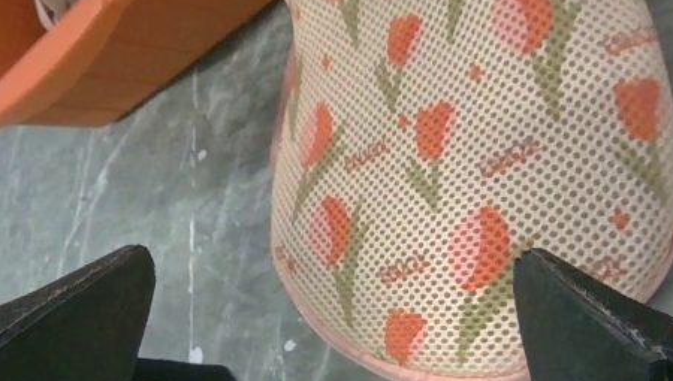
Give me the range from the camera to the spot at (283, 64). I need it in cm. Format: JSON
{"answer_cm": 38.0}

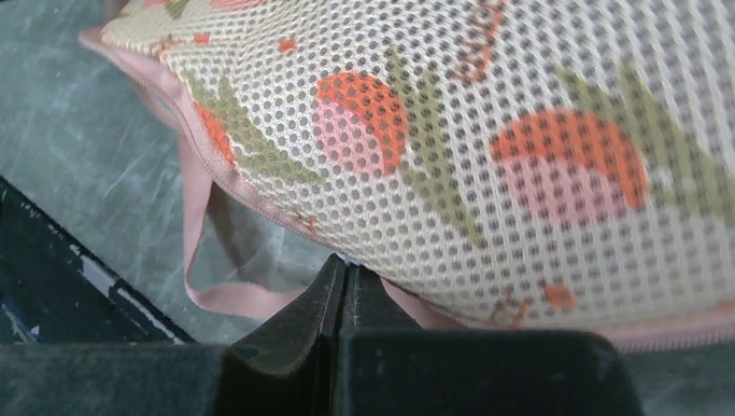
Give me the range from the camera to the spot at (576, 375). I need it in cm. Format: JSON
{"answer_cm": 3.2}

